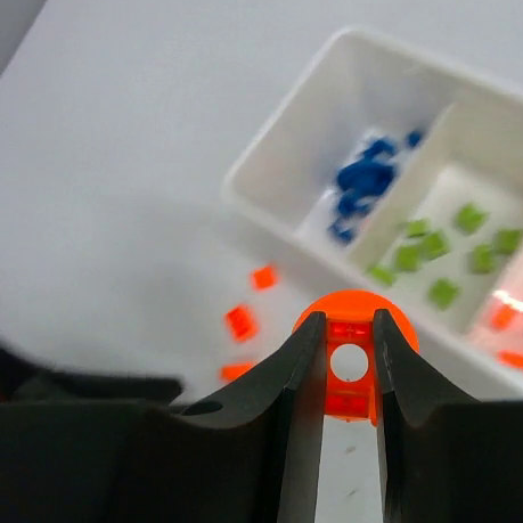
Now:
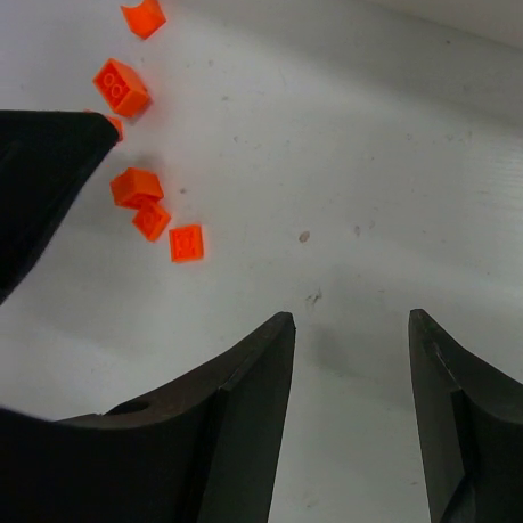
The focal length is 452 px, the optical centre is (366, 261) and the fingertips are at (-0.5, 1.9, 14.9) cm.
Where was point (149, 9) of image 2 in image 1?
[268, 276]
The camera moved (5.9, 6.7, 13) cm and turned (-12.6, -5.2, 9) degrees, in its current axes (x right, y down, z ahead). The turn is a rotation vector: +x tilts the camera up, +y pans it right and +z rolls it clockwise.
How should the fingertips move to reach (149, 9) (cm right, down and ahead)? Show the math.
Match in image 1: (268, 276)
Lens distortion: small
With the camera's turn undone = (268, 276) rotated by (12.6, 5.2, -9) degrees = (305, 189)
Shift in y = 189 - 9 = 180 px
Pixels from centre = 189 - 261 = -72 px
Depth = (focal length * move down - pixels from centre * move ahead) / shift = (452 * 6.7 - (-72) * 13) / 180 = (3028.4 - (-936)) / 180 = 3964.4 / 180 = 22.0 cm
Right of the camera ~ -10.8 cm
Down from the camera ~ -12.4 cm
Offset = (right, down, depth) - fingertips = (-10.8, -12.4, 22.0) - (-0.5, 1.9, 14.9) = (-10.3, -14.3, 7.1) cm
Between the fingers? no
